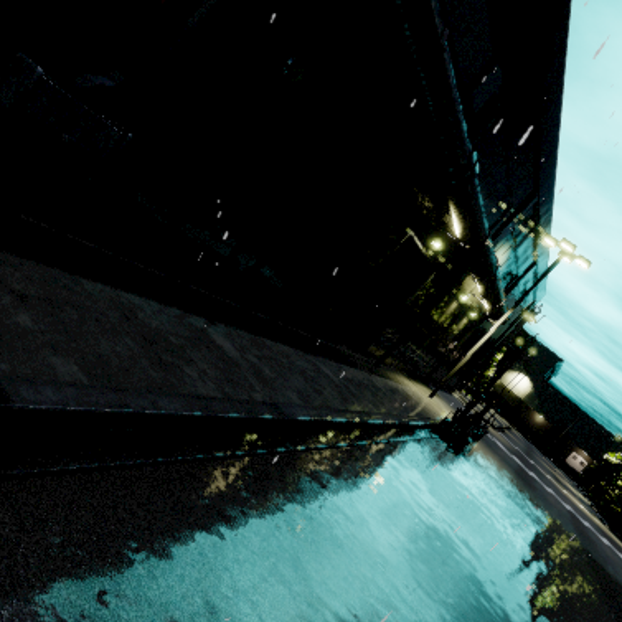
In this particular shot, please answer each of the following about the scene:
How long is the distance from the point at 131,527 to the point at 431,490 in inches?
369

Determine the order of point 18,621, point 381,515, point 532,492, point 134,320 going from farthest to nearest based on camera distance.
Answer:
1. point 532,492
2. point 381,515
3. point 134,320
4. point 18,621

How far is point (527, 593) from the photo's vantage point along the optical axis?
10855mm

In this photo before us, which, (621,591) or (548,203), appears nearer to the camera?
(621,591)

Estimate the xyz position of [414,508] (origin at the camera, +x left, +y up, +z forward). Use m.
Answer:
(-1.88, -3.66, 9.94)

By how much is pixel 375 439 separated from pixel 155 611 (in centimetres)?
876

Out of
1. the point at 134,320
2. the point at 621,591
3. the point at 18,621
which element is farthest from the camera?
the point at 621,591

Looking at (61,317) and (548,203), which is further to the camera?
(548,203)

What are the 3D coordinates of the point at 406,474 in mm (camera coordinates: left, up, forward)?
(-2040, -3556, 11667)

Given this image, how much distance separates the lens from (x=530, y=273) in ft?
110

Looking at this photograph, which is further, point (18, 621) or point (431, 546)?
point (431, 546)

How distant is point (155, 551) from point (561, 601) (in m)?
11.9

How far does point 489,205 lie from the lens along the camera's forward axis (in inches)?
820

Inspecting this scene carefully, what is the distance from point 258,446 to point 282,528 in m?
1.31

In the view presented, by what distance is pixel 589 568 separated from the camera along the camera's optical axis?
20353 mm

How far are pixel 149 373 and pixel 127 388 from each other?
674 mm

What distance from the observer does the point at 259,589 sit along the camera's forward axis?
178 inches

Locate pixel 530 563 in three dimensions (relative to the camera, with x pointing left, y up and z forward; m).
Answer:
(-5.32, -6.19, 13.41)

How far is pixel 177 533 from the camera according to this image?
4297 millimetres

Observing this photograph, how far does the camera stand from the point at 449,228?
19111 millimetres

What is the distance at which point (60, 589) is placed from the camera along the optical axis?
3083 mm

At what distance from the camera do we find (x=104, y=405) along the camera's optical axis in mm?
4462

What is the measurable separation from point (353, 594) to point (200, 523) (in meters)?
2.05
